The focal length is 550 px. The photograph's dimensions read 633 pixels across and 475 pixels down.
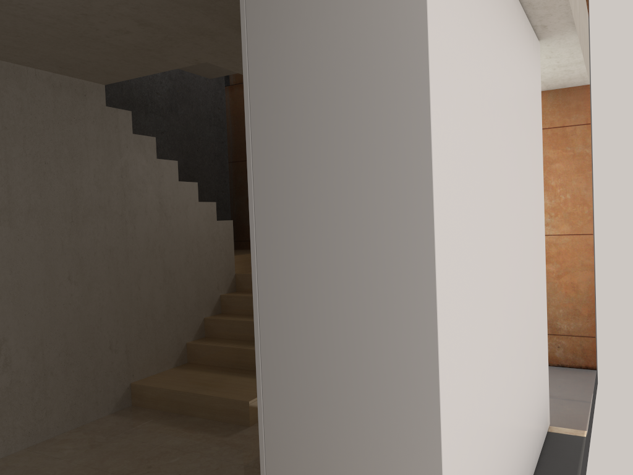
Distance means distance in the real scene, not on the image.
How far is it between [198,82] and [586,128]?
410 centimetres

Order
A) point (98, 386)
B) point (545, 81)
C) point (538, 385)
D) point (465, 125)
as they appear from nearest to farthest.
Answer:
point (465, 125)
point (538, 385)
point (98, 386)
point (545, 81)

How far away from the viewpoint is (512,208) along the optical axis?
8.18 feet

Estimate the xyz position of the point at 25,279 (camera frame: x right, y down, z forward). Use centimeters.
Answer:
(-190, 28, 359)

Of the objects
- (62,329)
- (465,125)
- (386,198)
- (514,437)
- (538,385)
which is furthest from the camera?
(62,329)

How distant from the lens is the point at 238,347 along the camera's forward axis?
4623 millimetres

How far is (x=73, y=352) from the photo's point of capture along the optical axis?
389 cm

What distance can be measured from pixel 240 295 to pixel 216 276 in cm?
31

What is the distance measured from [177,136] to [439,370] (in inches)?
201

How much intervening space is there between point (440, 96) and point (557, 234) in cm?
395

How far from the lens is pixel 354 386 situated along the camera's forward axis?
159cm

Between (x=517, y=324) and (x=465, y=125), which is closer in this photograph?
(x=465, y=125)

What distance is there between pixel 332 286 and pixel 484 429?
2.68 feet

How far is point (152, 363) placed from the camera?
4.54 metres

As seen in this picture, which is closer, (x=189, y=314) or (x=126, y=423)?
(x=126, y=423)

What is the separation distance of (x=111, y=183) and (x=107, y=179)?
0.16 ft

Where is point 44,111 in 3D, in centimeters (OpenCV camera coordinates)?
(-185, -86, 373)

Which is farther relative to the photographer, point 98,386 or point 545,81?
point 545,81

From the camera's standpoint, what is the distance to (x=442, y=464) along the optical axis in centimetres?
148

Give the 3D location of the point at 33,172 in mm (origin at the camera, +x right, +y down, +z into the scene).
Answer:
(-1888, -430, 3651)

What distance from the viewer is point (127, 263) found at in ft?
14.2

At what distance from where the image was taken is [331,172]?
159 cm

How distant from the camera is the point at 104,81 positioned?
408 cm
